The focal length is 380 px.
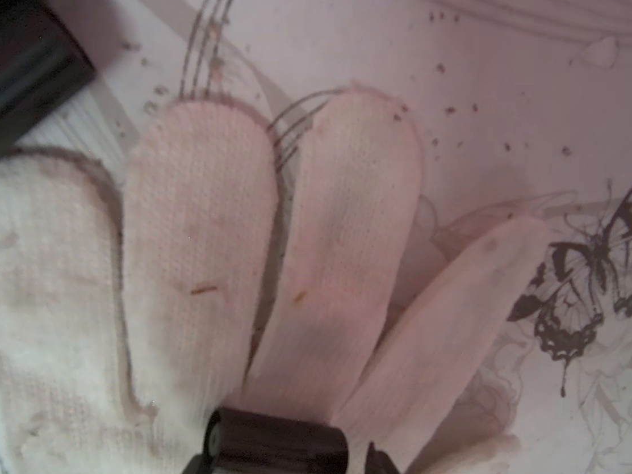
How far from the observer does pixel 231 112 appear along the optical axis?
0.081 meters

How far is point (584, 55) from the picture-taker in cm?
10.3

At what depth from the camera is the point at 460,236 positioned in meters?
0.106

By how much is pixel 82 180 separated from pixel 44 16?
27mm

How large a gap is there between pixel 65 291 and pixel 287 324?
0.168 feet

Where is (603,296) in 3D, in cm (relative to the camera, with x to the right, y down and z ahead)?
(9.1, 1.8, 12.9)

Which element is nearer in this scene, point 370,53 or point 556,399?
point 370,53

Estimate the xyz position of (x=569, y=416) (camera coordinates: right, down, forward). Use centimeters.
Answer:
(9.0, 6.1, 14.1)

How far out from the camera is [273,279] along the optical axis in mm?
93

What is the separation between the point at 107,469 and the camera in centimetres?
9.0

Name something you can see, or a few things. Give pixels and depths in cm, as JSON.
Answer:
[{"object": "white knit glove", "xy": [166, 281], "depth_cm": 8.5}, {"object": "black pen cap", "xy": [277, 455], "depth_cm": 8.5}]

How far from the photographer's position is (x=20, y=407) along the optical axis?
83 millimetres

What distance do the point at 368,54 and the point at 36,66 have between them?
6.3cm

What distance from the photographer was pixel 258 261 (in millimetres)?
91

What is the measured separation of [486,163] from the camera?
0.103m

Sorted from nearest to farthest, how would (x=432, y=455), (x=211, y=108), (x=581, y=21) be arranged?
(x=211, y=108) < (x=581, y=21) < (x=432, y=455)

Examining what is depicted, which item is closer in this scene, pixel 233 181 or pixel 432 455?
pixel 233 181
